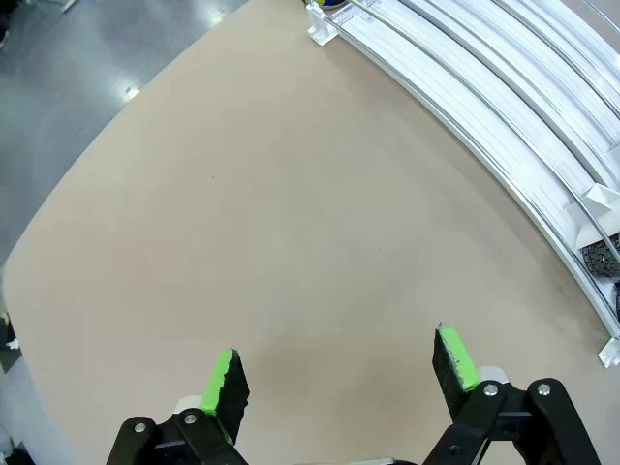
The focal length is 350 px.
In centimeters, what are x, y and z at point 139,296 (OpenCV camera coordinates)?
(-14.7, 5.2, 27.7)

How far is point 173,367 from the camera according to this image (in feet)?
0.864

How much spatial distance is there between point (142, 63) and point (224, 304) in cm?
172.3

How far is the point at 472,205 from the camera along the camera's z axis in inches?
9.13

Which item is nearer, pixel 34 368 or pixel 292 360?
pixel 292 360

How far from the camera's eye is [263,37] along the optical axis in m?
0.285

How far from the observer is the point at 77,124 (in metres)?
1.531

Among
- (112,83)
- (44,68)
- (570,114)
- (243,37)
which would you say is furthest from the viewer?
(44,68)

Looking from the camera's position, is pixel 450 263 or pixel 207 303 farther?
pixel 207 303

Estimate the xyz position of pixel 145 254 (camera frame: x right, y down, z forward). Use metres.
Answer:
(-0.141, 0.015, 0.281)

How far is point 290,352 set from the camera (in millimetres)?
246

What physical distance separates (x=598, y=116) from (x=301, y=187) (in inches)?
10.30

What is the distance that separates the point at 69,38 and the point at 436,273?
267.2 cm

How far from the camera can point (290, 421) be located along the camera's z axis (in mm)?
239

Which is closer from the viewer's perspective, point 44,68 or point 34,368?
point 34,368

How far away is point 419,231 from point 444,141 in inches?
2.75

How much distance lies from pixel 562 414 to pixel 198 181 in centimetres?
28.0

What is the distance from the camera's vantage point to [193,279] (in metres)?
0.268

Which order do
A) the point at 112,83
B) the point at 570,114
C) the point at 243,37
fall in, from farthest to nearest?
1. the point at 112,83
2. the point at 243,37
3. the point at 570,114

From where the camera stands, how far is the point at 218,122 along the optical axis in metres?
0.281

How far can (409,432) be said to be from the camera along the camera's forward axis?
220 millimetres

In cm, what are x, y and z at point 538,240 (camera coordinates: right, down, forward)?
(16.6, 0.3, 21.8)
